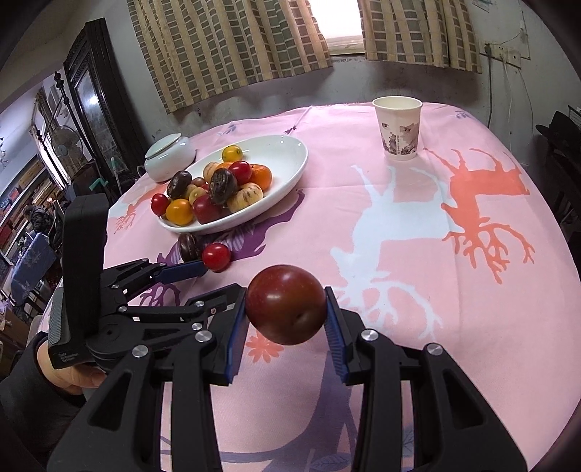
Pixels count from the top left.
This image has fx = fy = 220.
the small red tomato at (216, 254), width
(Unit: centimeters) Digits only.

2.9

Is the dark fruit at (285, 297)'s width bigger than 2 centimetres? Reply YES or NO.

YES.

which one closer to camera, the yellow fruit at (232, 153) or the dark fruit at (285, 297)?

dark fruit

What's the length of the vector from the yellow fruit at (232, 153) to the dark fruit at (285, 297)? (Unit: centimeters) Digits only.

34.8

